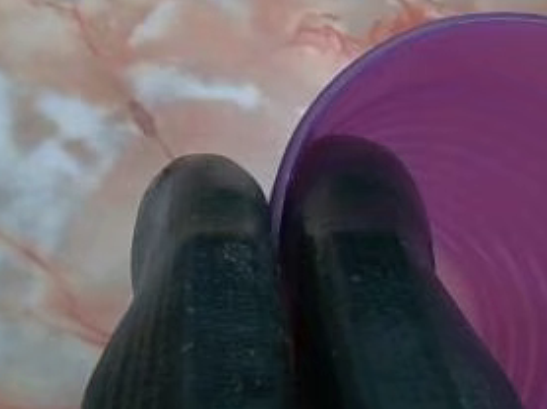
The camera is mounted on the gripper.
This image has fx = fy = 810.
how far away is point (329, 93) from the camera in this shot 0.10 metres
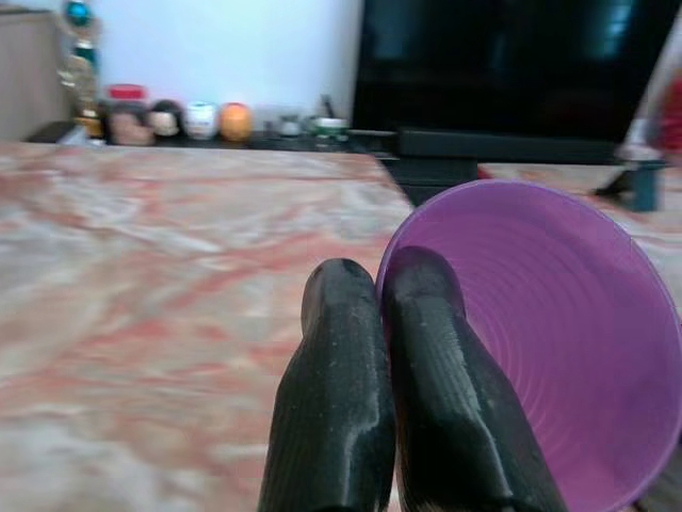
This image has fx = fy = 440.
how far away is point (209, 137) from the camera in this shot 1.35 metres
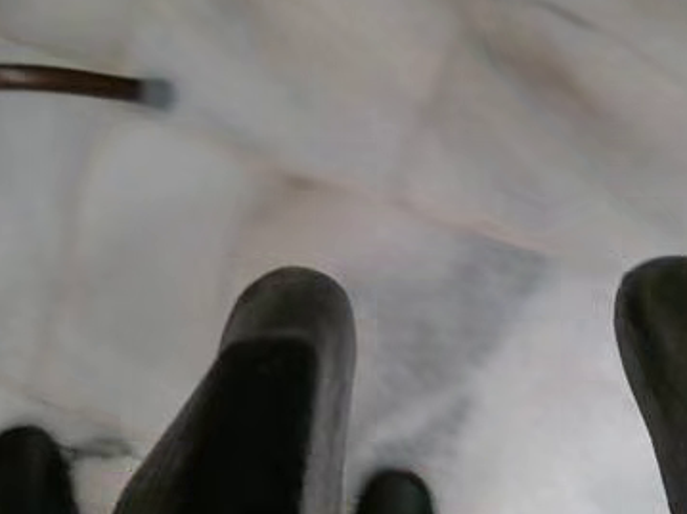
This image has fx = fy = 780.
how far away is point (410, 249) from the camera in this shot 0.65 metres
